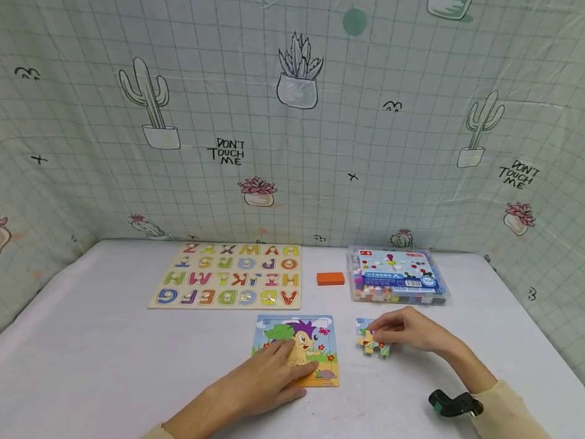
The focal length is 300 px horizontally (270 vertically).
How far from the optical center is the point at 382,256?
0.71 m

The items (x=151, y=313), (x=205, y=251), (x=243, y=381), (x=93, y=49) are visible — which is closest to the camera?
(x=243, y=381)

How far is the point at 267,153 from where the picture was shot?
0.61 metres

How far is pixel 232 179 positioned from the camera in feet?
2.15

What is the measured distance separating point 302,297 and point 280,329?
9.4 cm

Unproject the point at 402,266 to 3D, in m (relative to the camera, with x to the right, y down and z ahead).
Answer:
(0.255, 0.122, 0.674)

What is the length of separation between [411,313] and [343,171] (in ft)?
1.09

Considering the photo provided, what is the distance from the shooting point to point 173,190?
0.65 metres

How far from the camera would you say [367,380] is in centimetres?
48.8

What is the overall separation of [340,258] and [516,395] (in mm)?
442

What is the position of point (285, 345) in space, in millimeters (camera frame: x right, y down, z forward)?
(-11, 232, 498)

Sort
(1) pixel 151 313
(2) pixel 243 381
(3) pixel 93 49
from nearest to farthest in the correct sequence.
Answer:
1. (2) pixel 243 381
2. (3) pixel 93 49
3. (1) pixel 151 313

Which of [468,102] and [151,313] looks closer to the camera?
[468,102]

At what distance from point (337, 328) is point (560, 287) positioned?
1.463ft

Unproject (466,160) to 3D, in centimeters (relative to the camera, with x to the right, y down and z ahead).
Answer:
(36.5, -13.8, 60.2)

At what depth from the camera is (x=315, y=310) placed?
611 mm

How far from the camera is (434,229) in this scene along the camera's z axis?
711 mm

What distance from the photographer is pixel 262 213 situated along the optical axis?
71.9cm

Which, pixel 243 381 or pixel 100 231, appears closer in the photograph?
pixel 243 381

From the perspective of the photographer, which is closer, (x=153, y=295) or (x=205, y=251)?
(x=153, y=295)

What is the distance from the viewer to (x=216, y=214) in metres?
0.70

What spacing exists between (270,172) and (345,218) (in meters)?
0.21

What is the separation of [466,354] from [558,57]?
0.56m
